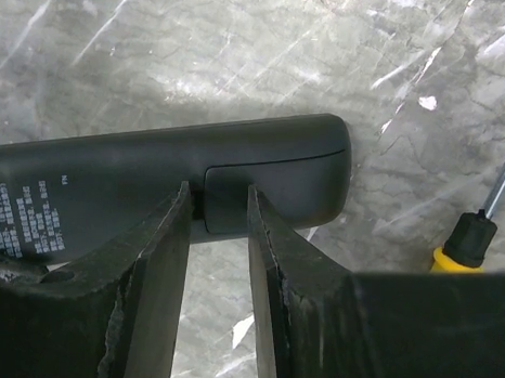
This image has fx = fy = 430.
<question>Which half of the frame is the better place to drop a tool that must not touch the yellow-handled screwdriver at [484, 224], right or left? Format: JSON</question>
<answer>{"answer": "left"}</answer>
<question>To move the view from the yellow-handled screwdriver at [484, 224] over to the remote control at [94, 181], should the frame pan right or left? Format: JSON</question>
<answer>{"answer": "left"}</answer>
